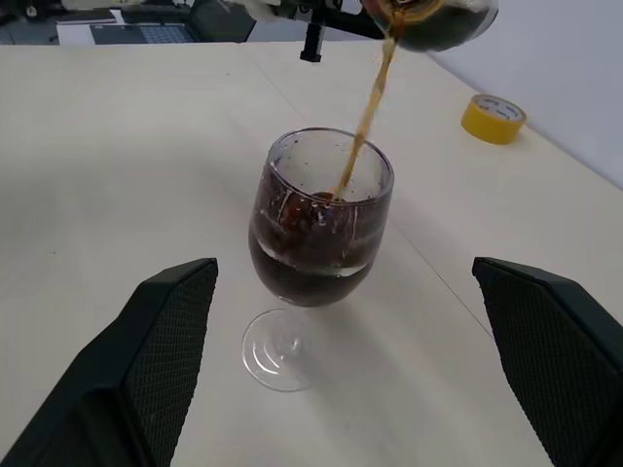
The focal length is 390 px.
point 318,344 vs point 566,352 nearer	point 566,352
estimated depth of point 533,116 (centimetres)	63.9
3D dist point 318,344 to point 381,409 (centimetres)	6.4
